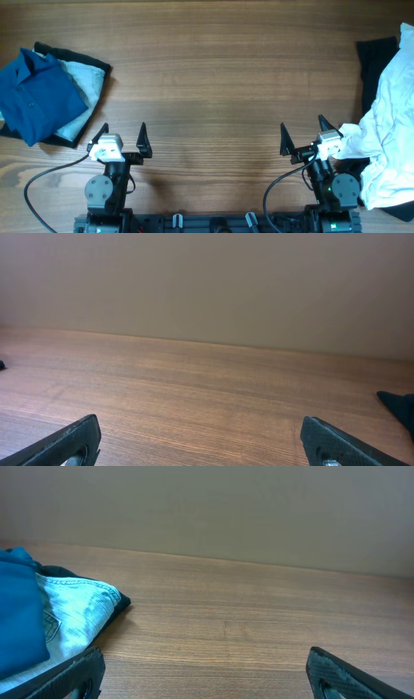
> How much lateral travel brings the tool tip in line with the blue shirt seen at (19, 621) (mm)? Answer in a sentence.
I need to move sideways to line up with the blue shirt seen at (19, 621), and the move is 197 mm left.
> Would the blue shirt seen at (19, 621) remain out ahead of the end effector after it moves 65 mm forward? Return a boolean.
True
